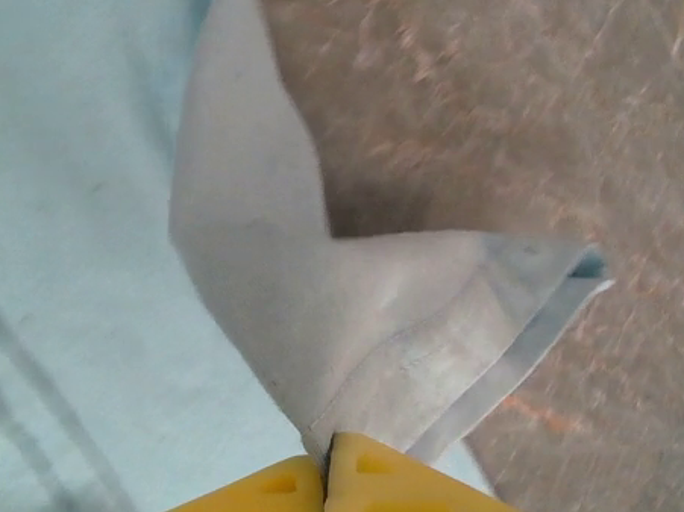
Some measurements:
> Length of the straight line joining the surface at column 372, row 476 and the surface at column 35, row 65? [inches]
My estimate is 5.8 in.
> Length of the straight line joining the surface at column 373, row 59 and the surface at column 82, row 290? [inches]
My estimate is 4.9 in.
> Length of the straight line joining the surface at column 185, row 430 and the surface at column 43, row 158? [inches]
My estimate is 4.4 in.
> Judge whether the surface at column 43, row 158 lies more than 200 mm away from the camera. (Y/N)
N
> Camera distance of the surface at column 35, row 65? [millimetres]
162 mm, roughly.
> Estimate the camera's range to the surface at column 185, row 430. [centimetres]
Roughly 22.2 cm.
